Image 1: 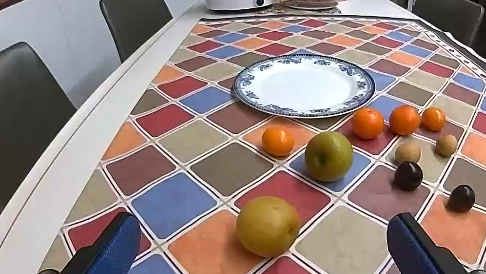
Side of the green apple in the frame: right.
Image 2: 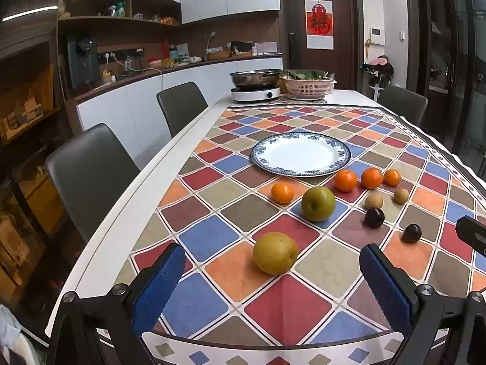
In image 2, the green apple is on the right.
